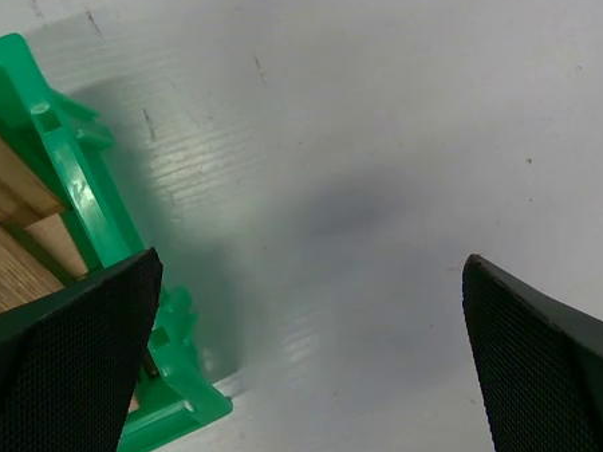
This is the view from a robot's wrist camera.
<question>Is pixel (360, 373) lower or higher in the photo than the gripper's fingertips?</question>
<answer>Lower</answer>
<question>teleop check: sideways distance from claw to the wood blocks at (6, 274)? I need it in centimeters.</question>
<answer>left: 12.8</answer>
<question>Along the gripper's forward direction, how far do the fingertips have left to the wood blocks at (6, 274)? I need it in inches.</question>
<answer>1.2</answer>
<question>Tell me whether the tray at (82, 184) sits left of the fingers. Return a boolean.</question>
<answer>True</answer>
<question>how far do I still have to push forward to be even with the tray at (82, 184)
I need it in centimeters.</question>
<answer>4.9</answer>
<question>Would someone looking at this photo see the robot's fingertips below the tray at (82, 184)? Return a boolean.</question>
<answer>True</answer>
